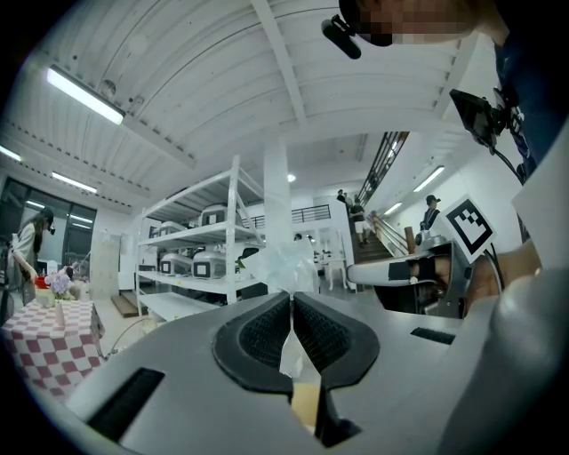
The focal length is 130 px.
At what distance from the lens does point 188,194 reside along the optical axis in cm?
113.1

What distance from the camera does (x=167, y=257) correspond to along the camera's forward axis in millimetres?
1165

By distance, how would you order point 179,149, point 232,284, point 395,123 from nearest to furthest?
point 232,284 → point 395,123 → point 179,149

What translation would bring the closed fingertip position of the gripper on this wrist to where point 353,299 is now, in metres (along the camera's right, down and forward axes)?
(1.204, 1.315, 2.070)

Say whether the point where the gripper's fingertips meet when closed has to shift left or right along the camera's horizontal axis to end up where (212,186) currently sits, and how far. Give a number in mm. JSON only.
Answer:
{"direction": "left", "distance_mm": 691}

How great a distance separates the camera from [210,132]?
1.51 metres

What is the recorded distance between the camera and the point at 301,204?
7.22 m

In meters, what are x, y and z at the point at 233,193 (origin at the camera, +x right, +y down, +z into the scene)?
(-0.387, -0.235, 0.903)

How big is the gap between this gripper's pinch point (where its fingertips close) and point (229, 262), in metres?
0.78

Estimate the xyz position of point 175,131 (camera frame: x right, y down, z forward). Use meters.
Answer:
(-1.548, -1.317, 1.299)

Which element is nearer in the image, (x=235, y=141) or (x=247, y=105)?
(x=247, y=105)

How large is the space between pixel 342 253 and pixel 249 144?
308.3 cm

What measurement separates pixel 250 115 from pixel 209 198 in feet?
3.80

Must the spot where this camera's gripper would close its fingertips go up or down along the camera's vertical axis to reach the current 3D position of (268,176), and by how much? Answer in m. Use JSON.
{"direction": "up", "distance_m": 0.594}

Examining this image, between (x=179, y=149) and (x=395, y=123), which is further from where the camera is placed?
(x=179, y=149)

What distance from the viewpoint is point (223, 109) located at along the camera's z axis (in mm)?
1224

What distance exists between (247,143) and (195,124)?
0.77 meters

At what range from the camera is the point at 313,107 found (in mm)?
1302

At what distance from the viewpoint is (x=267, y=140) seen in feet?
5.05

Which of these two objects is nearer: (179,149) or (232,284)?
(232,284)

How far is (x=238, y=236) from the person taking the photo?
1.33 meters

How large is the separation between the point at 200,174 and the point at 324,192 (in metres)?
6.19

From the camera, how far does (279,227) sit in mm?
1241

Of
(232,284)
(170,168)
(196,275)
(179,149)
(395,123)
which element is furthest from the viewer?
(170,168)

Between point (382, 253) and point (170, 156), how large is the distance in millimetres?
5199

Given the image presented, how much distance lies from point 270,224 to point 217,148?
1641 millimetres

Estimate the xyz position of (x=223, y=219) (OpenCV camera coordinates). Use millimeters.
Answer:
(-535, -61, 1056)
